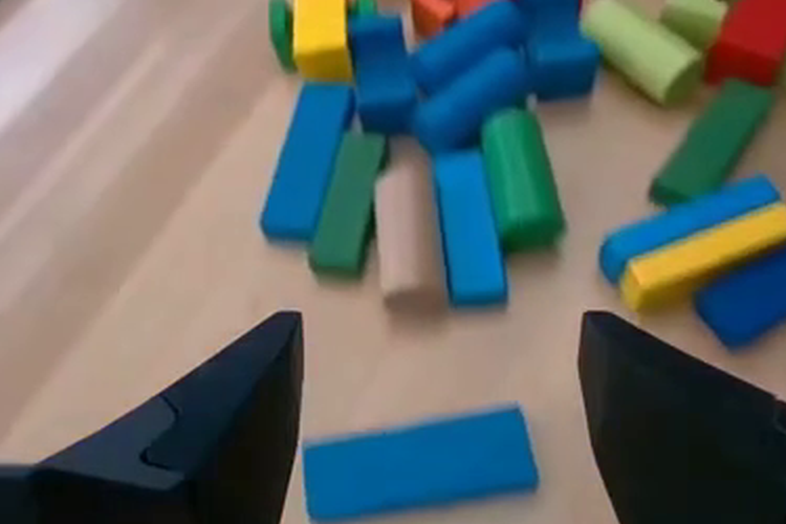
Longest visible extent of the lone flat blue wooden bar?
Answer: 9.1 centimetres.
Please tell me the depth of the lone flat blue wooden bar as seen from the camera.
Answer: 26.6 centimetres.
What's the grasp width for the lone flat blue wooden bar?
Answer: 3.0 centimetres.
